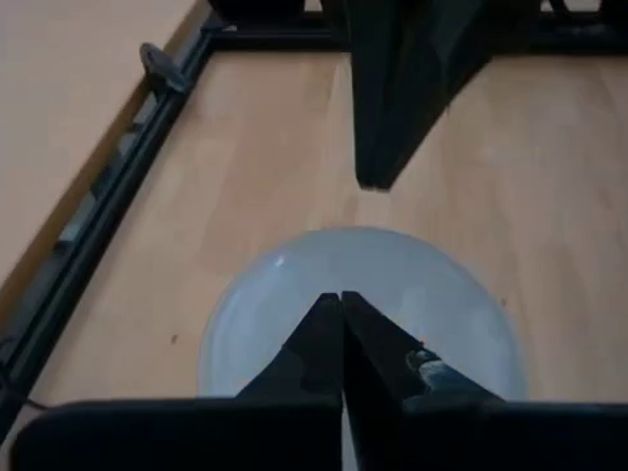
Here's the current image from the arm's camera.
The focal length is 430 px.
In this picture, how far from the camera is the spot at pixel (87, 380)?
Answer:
290mm
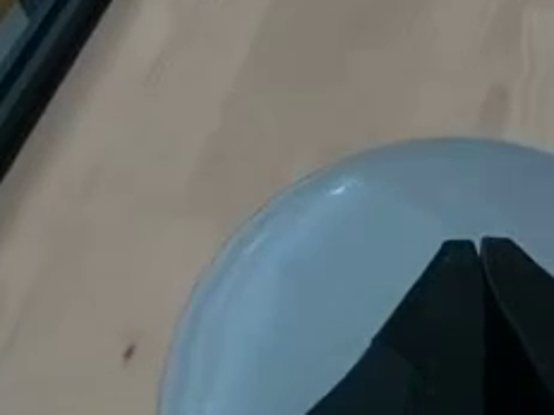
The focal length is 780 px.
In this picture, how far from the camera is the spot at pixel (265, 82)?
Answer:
371mm
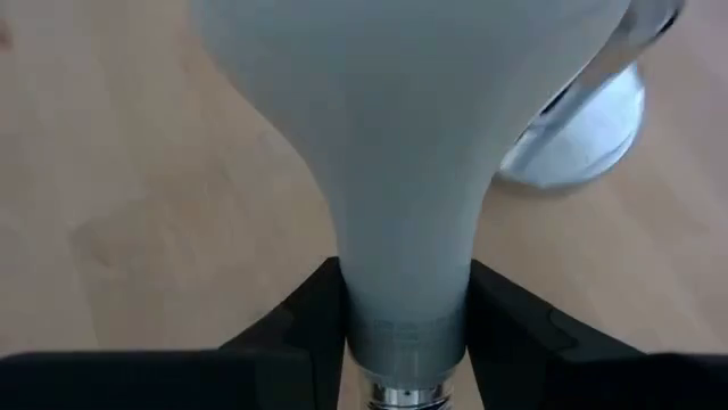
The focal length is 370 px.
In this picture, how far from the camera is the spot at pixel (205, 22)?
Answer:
65mm
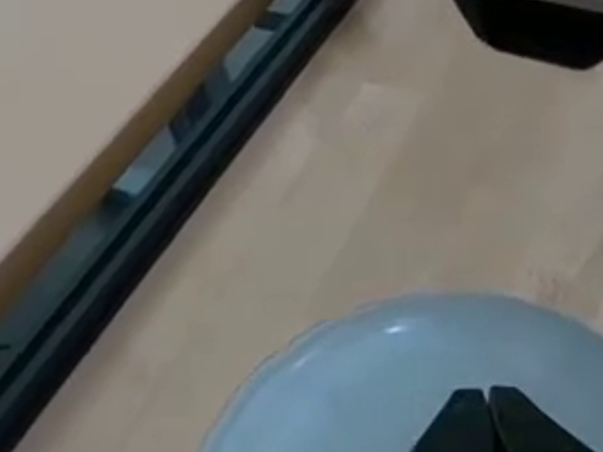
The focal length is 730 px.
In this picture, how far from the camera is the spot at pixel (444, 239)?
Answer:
361mm
